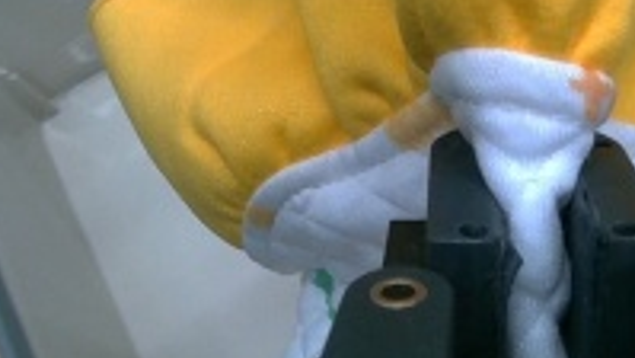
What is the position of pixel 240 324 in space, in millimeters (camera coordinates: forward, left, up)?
(324, 32, -64)

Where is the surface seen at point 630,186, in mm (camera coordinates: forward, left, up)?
(82, -39, -1)

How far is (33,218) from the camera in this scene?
0.320m

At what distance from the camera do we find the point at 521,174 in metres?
0.084

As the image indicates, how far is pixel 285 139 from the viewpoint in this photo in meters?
0.136

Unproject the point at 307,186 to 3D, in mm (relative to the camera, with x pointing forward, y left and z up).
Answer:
(119, 1, -1)

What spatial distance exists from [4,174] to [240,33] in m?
0.208

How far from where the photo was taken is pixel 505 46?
0.264 feet

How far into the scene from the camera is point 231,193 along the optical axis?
15.1cm

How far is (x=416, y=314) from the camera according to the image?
0.069 meters

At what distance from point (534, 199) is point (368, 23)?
0.138 ft

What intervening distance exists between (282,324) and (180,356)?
0.046 meters

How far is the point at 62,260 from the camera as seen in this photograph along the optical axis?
322mm

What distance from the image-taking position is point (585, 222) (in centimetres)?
8.0

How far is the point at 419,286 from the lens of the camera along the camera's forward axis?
7.4 cm

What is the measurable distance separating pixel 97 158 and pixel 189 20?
0.229 meters

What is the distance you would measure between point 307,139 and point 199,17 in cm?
4.1
